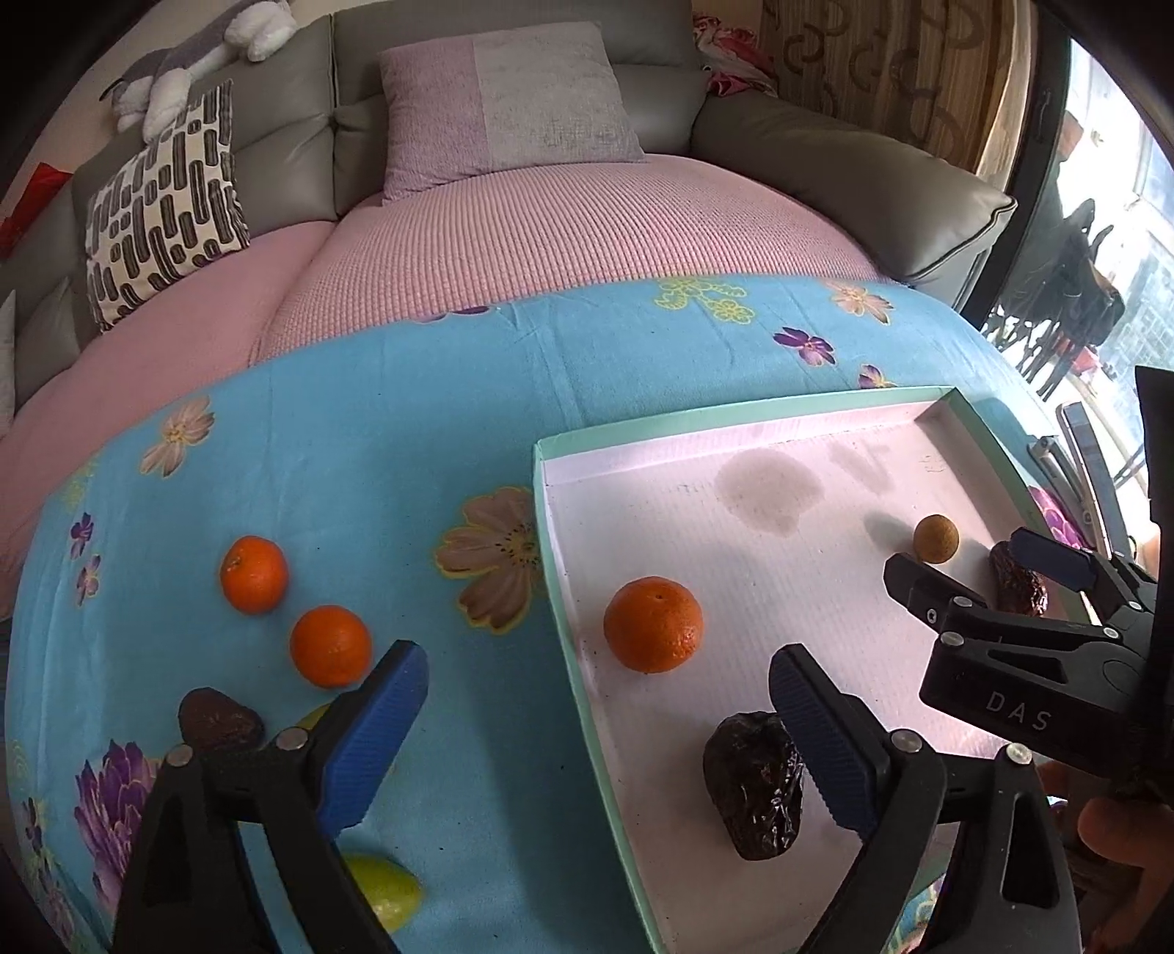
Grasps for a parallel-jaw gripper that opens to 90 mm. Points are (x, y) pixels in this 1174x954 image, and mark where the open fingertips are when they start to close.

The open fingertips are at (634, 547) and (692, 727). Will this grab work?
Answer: Yes

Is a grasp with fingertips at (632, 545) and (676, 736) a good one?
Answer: Yes

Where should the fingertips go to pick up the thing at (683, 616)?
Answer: [[639, 574], [663, 702]]

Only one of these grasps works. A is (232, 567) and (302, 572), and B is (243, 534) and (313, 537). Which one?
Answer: A

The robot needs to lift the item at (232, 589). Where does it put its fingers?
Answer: [[232, 631], [293, 533]]

